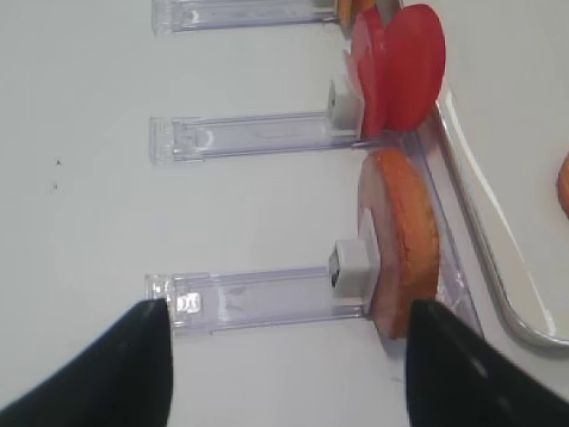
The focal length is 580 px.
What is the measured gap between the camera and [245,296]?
13.69 inches

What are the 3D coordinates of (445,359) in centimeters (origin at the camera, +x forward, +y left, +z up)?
(9.5, -2.6, -2.3)

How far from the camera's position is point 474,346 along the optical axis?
9.6 centimetres

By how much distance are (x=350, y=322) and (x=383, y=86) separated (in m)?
0.146

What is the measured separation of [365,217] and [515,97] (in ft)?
0.662

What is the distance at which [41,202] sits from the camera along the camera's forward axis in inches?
15.01

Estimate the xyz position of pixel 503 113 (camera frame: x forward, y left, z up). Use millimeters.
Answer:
(431, -162, 74)

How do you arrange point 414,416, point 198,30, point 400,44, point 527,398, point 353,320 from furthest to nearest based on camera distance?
1. point 198,30
2. point 400,44
3. point 353,320
4. point 414,416
5. point 527,398

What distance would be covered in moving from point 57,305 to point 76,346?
0.029 m

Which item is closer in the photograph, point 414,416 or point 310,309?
point 414,416

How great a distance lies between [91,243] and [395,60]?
0.733 feet

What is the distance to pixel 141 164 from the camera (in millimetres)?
400

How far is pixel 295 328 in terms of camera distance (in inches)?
13.26

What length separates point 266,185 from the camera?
39.3 centimetres

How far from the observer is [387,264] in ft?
0.934

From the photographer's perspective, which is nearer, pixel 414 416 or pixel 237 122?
pixel 414 416

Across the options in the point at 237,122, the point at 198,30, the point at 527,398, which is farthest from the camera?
the point at 198,30

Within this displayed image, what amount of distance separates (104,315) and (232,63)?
220 mm

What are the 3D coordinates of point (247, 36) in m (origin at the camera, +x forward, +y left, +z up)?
(0.474, 0.030, 0.145)

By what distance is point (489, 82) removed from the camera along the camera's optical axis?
449 millimetres

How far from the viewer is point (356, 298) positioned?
33.5 cm
